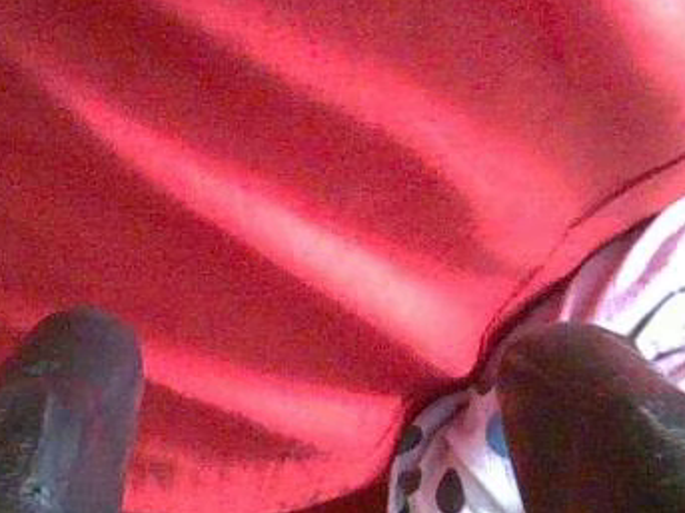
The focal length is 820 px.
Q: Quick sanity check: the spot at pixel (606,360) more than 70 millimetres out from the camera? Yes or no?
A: yes
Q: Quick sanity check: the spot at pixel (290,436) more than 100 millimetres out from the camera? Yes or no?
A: yes
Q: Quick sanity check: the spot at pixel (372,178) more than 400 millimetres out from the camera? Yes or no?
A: no
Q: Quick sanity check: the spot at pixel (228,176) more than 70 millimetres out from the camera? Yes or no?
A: yes
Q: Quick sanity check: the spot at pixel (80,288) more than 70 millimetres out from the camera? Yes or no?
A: yes
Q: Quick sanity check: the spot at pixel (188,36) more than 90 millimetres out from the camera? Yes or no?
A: yes
